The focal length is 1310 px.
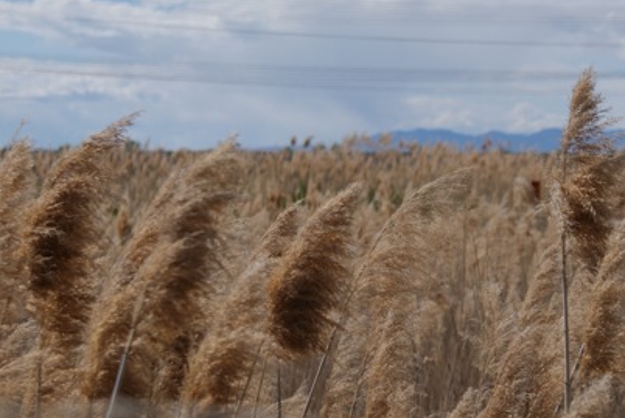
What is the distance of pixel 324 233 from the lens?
3.65m

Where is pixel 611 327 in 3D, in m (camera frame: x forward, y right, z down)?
(4.28, 0.99, 0.39)

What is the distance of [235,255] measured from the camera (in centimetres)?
427

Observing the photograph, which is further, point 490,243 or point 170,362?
point 490,243

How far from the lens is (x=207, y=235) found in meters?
3.40

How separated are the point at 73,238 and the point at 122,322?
0.27m

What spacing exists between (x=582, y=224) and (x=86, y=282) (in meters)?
1.74

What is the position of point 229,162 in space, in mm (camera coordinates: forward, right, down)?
(3548, -225, -127)

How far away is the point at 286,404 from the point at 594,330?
1574 mm

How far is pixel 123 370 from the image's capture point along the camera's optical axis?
360 centimetres

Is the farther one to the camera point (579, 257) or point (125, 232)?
point (125, 232)

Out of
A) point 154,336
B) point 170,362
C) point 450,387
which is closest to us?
point 154,336

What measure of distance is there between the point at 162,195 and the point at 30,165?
55cm

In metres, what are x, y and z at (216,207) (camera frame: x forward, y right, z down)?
(3.43, -0.25, 0.00)

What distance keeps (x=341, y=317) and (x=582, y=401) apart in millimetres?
941

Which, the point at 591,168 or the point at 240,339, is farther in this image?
the point at 591,168

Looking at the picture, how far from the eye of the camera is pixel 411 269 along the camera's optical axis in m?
4.15

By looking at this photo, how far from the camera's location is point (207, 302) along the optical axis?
3739 mm

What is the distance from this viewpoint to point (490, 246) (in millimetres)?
9493

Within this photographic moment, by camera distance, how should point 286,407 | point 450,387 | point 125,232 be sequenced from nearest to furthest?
point 286,407
point 450,387
point 125,232

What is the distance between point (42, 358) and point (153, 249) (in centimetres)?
54

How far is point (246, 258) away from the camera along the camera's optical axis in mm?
4757

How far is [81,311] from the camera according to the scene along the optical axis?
12.5 feet
